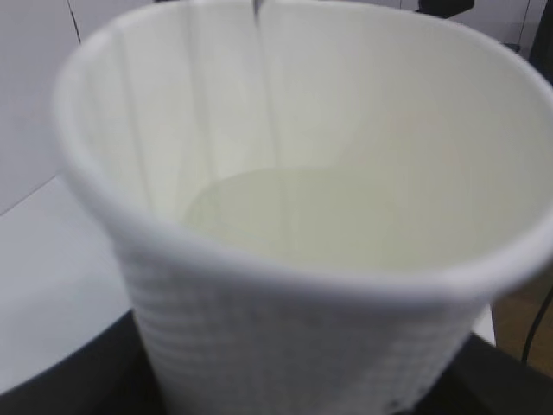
What's the depth to the point at (26, 14)?
A. 21.4 in
B. 197.4 in
C. 94.1 in
D. 44.9 in
Answer: A
Depth of the point at (505, 15) from the viewer?
A. 31.0 in
B. 53.2 in
Answer: B
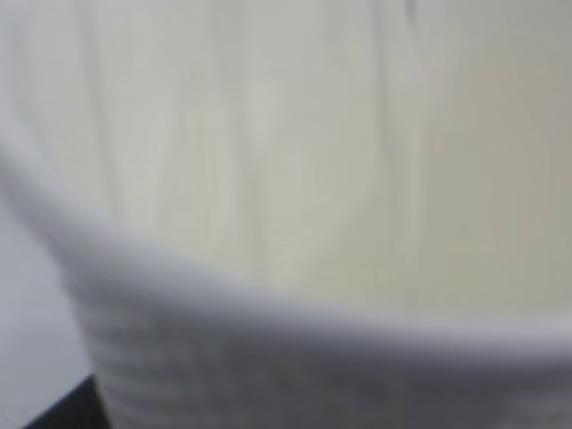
What's the depth to the point at (3, 263)?
A. 10.3 in
B. 20.9 in
Answer: B
Depth of the point at (43, 294) from the viewer?
A. 72.0 in
B. 19.6 in
C. 10.2 in
D. 37.6 in
Answer: B
